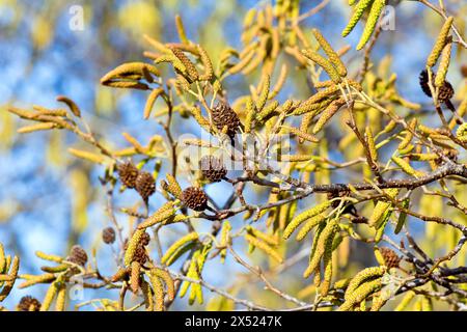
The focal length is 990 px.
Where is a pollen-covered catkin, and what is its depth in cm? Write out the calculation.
Pixel: (322, 246)
Endpoints: (305, 277), (335, 219)
Size in the image = sqrt((335 - 305)^2 + (277 - 219)^2) = 65 px
True size ≈ 3.4 cm
Distance = focal length * true size / size in the image = 990 * 3.4 / 65 = 51.8 cm
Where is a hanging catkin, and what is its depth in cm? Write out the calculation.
Pixel: (440, 43)
Endpoints: (430, 65), (451, 17)
Size in the image = sqrt((451 - 430)^2 + (65 - 17)^2) = 52 px
True size ≈ 2.8 cm
Distance = focal length * true size / size in the image = 990 * 2.8 / 52 = 53.3 cm
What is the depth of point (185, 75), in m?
0.508
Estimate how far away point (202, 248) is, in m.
0.626
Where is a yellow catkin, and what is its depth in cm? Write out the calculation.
Pixel: (128, 71)
Endpoints: (101, 79), (156, 67)
Size in the image = sqrt((156 - 101)^2 + (79 - 67)^2) = 56 px
True size ≈ 3.4 cm
Distance = focal length * true size / size in the image = 990 * 3.4 / 56 = 60.1 cm
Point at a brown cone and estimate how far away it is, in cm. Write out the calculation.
Pixel: (225, 118)
Endpoints: (217, 104), (235, 134)
Size in the image = sqrt((235 - 217)^2 + (134 - 104)^2) = 35 px
True size ≈ 1.7 cm
Distance = focal length * true size / size in the image = 990 * 1.7 / 35 = 48.1 cm
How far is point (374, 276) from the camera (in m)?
0.525
